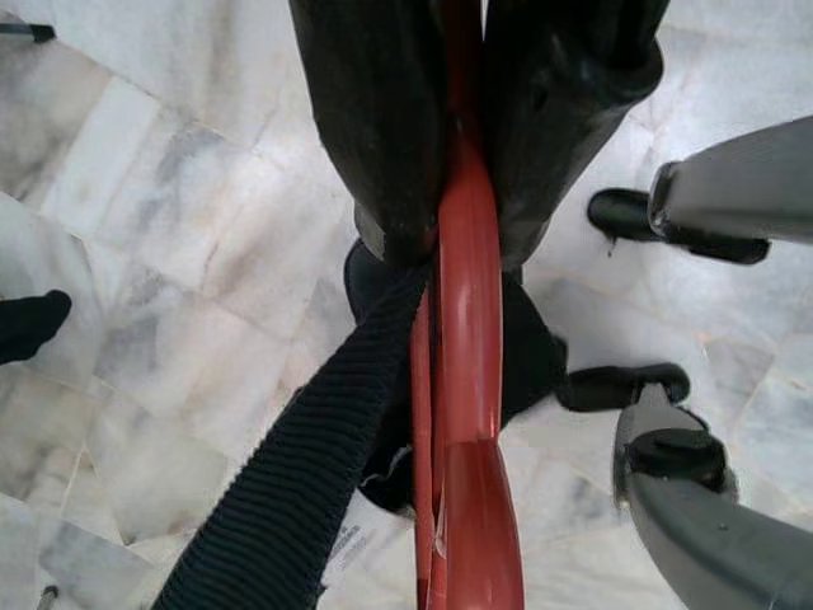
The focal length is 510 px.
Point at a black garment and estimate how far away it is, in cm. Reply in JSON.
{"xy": [32, 320], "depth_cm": 86.9}
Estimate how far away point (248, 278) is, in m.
0.869
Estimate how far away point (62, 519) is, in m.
1.051
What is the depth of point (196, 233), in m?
0.875
